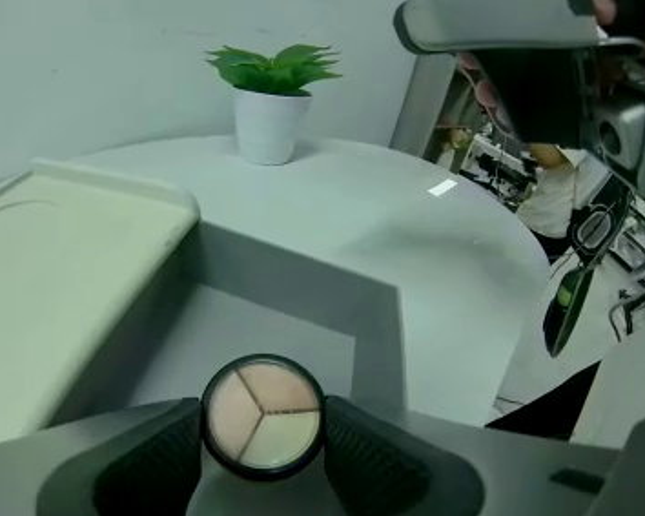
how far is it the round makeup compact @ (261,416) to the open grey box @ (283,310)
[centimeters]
10.1 cm

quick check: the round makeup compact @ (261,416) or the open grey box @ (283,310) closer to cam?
The round makeup compact

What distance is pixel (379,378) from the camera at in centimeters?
13.7 cm

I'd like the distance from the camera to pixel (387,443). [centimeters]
6.6 cm

